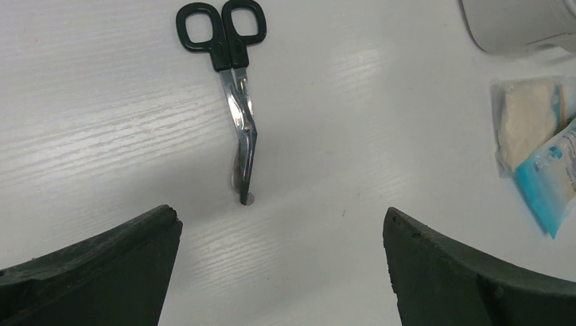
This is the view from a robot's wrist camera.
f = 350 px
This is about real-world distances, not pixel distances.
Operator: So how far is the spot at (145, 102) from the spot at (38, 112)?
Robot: about 6.2 cm
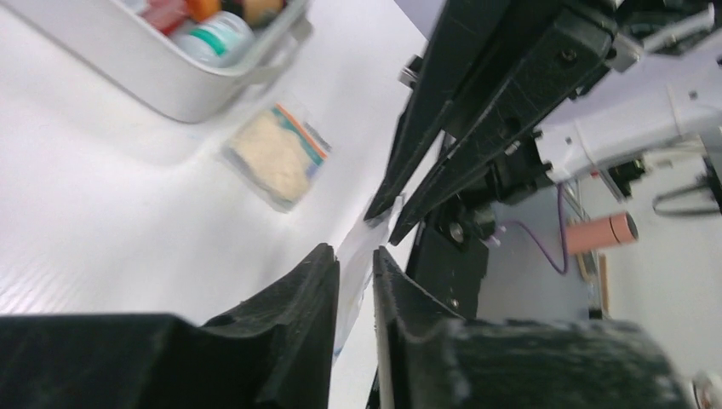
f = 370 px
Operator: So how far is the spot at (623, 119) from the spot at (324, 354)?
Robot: about 45.9 cm
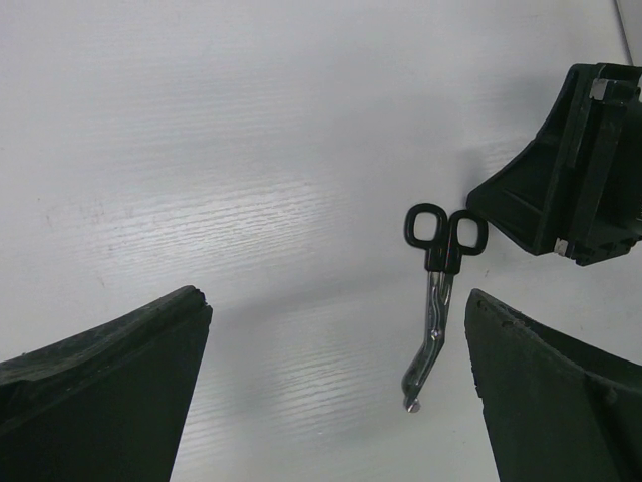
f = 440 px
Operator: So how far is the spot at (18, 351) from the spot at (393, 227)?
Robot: about 24.5 cm
